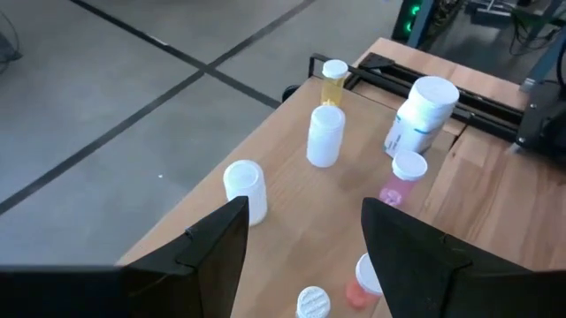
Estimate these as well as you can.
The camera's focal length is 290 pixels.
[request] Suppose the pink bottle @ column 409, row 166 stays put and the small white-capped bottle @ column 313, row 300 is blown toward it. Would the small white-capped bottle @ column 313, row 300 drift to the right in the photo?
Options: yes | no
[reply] yes
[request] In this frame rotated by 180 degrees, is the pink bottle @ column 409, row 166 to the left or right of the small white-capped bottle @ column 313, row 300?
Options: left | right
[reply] left
